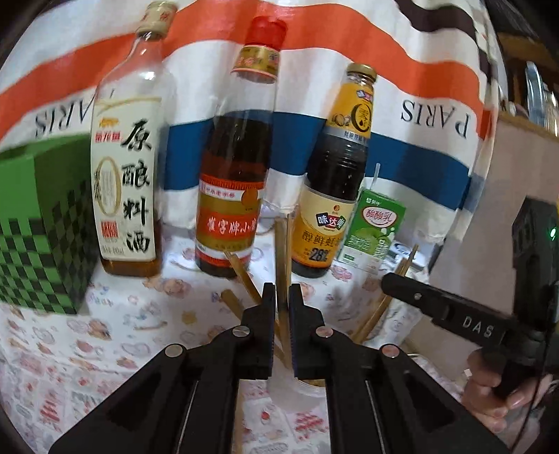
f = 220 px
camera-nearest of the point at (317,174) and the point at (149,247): point at (149,247)
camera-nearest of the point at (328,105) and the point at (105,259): point at (105,259)
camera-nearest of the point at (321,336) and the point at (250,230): point at (321,336)
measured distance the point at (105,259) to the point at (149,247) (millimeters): 52
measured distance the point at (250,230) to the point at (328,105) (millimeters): 148
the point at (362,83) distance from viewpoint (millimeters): 170
